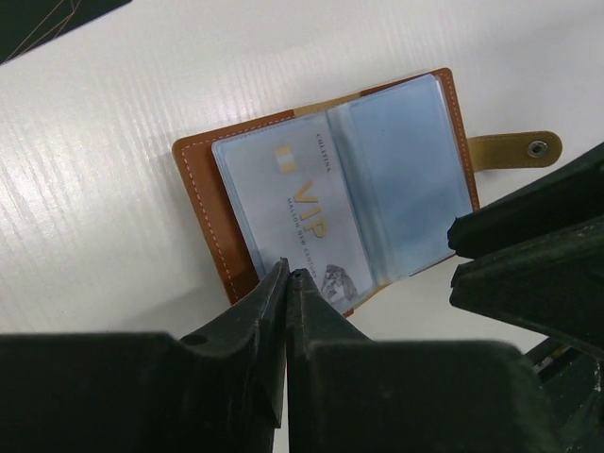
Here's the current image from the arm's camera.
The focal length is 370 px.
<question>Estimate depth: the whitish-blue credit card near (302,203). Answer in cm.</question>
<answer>I'd say 16.5 centimeters.</answer>
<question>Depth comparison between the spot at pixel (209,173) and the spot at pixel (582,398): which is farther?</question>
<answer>Looks like the spot at pixel (582,398).</answer>
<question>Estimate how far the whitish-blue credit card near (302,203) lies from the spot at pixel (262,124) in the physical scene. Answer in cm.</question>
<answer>I'd say 4.1 centimeters.</answer>
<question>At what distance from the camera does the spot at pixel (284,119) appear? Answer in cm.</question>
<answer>Approximately 16.9 centimeters.</answer>
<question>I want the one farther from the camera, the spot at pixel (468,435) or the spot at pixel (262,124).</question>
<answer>The spot at pixel (262,124), I'd say.</answer>
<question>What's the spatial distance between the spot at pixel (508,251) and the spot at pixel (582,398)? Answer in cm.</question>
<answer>Around 28.2 centimeters.</answer>
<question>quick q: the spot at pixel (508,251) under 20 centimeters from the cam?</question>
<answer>Yes.</answer>
